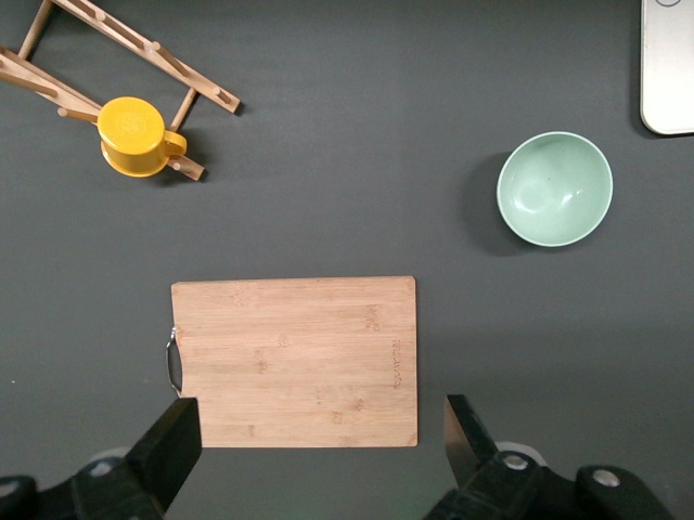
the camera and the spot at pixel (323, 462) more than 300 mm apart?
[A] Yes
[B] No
A
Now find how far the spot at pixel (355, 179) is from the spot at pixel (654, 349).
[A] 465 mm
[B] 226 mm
A
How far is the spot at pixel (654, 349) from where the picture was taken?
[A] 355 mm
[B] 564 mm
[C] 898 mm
B
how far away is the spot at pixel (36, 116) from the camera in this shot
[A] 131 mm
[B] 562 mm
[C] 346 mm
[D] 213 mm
B
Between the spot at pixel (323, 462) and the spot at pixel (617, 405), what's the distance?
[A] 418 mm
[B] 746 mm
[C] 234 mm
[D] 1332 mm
A
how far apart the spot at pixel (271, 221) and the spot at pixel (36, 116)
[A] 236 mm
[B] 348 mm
B
